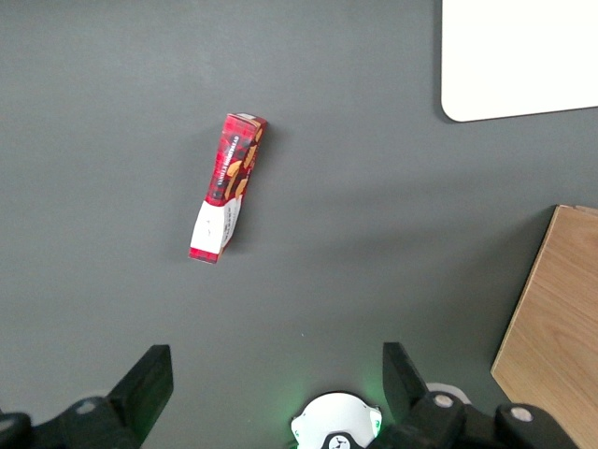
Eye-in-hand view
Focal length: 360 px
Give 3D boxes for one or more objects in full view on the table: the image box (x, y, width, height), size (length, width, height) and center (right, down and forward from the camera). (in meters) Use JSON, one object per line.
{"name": "red snack box", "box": [189, 113, 78, 151], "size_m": [0.204, 0.049, 0.103], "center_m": [-0.099, -0.058, 0.527]}

